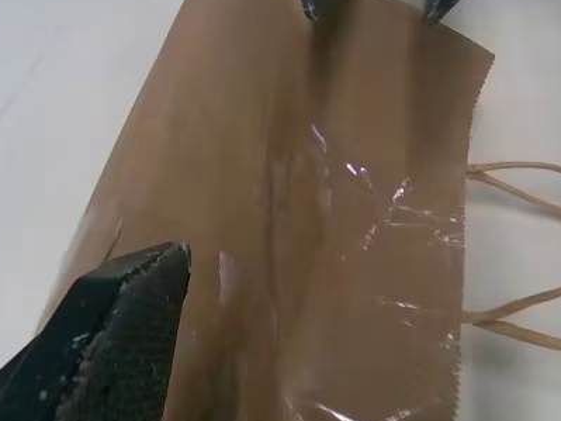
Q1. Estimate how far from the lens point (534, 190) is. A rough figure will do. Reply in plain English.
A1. In camera coordinates, point (534, 190) has a depth of 22 centimeters.

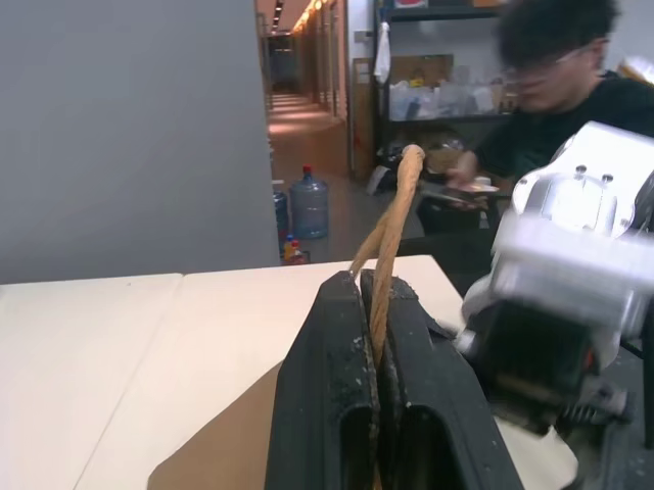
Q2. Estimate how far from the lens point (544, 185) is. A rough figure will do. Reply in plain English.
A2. In camera coordinates, point (544, 185) has a depth of 16 centimeters.

